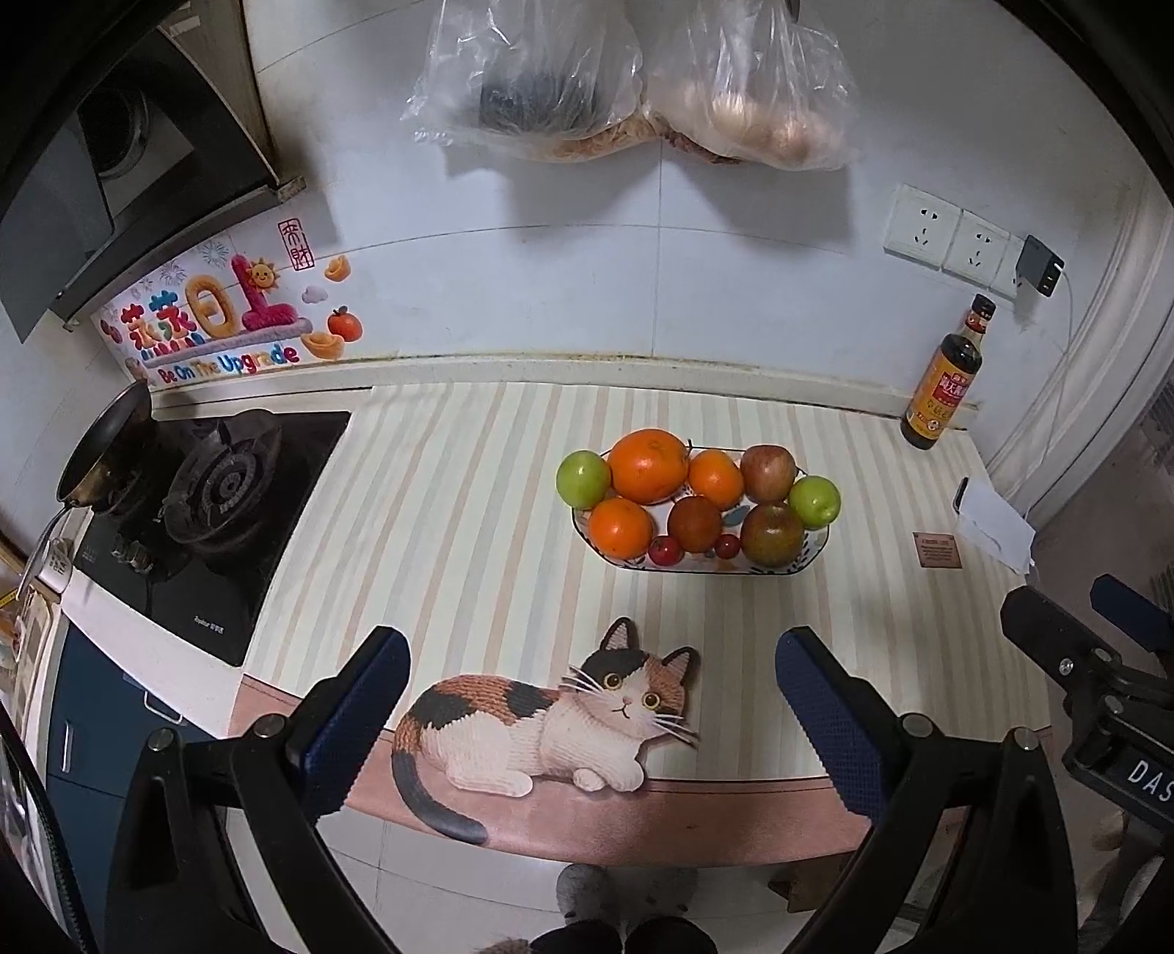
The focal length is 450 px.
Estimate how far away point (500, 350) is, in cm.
58.1
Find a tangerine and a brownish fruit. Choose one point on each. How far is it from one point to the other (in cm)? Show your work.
Tangerine: at (650, 461), depth ≈ 42.3 cm
Brownish fruit: at (772, 531), depth ≈ 39.1 cm
Gap across the image ≈ 12.9 cm
Depth gap = 42.3 − 39.1 = 3.2 cm
Total distance = √(gap across the image² + depth gap²) = √(12.9² + 3.2²) = 13.3 cm
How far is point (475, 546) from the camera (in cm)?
46.3
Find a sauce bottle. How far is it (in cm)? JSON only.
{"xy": [955, 362], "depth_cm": 40.5}
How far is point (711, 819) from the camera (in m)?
0.298
